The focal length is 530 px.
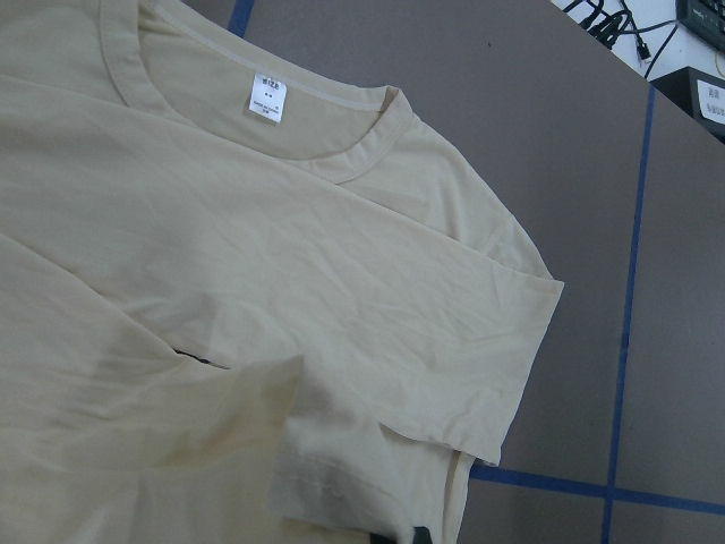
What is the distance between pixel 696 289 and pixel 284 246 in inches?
17.97

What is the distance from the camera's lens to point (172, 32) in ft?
0.938

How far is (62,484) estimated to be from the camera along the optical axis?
0.784ft

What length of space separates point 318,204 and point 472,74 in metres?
0.176

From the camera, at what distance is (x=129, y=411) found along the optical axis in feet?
0.839

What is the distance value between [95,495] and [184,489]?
1.59 inches

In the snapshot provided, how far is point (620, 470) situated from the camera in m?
0.452

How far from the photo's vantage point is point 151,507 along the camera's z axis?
0.800 ft

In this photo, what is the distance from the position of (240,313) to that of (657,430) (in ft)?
1.349

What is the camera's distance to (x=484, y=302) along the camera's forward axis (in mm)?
384

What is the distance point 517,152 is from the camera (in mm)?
421

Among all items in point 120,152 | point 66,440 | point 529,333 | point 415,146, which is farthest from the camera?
point 529,333

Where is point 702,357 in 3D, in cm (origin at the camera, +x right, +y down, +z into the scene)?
(34.9, 8.5, 53.9)

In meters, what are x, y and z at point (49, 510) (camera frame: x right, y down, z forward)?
(-0.141, 0.106, 0.235)

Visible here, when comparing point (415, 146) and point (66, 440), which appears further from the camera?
point (415, 146)

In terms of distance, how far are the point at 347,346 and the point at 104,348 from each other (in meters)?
0.134

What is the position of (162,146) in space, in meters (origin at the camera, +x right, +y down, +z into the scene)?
(-0.105, -0.067, 0.277)

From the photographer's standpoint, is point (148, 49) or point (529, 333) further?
point (529, 333)

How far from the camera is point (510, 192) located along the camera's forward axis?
41.3 centimetres

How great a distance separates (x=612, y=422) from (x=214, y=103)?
1.321ft

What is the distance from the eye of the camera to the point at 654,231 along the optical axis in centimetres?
51.3

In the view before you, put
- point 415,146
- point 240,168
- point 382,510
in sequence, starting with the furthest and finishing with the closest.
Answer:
point 415,146
point 240,168
point 382,510

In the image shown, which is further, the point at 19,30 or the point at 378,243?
the point at 378,243
